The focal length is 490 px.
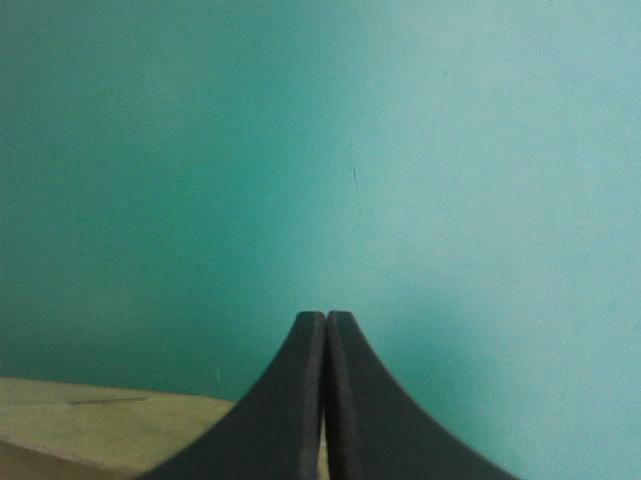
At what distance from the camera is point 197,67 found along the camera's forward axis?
0.36 meters

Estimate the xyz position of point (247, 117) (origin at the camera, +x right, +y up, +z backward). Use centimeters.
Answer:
(-5.0, 6.9, -34.6)

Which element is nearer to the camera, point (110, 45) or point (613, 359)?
point (613, 359)

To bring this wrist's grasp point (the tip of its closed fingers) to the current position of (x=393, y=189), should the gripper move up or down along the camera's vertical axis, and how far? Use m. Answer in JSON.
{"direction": "up", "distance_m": 0.049}

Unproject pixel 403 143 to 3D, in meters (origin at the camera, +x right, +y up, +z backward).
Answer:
(0.054, 0.047, -0.317)

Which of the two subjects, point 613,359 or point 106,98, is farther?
point 106,98

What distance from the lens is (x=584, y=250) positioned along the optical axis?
280 millimetres

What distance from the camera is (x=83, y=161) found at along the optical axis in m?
0.37

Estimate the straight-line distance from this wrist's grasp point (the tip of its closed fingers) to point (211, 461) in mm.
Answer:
62

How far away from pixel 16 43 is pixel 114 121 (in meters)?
0.12

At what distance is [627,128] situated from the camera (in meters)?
0.29

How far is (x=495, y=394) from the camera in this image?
0.27m

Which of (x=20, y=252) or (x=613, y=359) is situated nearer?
(x=613, y=359)

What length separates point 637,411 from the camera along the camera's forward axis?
258 millimetres

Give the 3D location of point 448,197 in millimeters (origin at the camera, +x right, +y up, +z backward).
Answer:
(79, 12, -303)

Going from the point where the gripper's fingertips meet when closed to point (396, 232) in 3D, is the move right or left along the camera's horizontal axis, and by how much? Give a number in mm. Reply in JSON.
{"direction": "right", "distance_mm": 46}

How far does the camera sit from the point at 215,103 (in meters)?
0.35

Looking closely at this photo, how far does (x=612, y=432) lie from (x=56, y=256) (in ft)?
1.18

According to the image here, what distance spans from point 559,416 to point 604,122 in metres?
0.17

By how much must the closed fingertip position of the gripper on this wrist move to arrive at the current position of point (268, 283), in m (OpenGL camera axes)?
(-0.034, -0.011, -0.193)

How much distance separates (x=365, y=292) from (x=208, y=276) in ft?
0.34

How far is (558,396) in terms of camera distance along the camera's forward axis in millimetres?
267

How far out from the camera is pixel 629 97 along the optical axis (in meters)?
0.29

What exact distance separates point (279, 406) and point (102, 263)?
0.992ft

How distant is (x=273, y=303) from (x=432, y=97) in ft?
0.55
